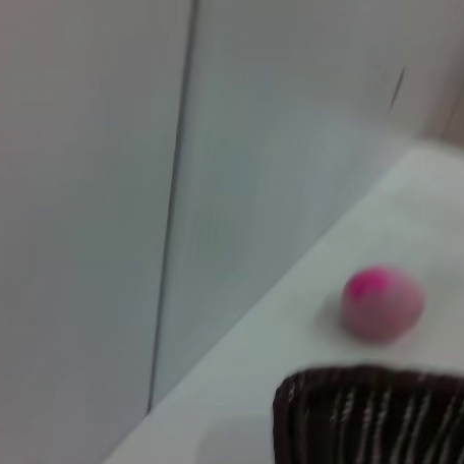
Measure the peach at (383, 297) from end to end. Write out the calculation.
Real size ≈ 6.6 cm
Opposite edges: (363, 339), (398, 269)
Apparent size = √((398 − 363)² + (339 − 269)²) = 78 px
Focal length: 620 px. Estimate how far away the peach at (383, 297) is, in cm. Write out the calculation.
Distance from the camera = focal length × real size ÷ apparent size = 620 × 6.6 ÷ 78 = 52.5 cm
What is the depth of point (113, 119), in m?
0.256
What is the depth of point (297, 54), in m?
0.392
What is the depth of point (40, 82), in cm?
21.0
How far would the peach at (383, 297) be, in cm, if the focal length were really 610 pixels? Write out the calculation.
Distance from the camera = focal length × real size ÷ apparent size = 610 × 6.6 ÷ 78 = 51.6 cm
